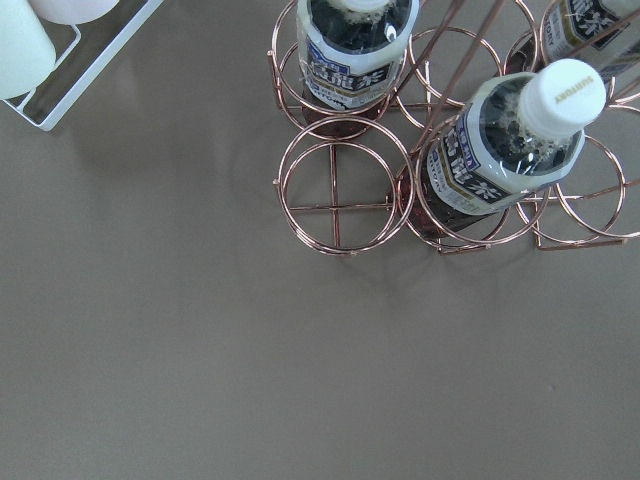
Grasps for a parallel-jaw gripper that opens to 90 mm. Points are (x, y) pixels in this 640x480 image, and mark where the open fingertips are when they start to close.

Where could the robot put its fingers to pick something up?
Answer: [[279, 234], [307, 217]]

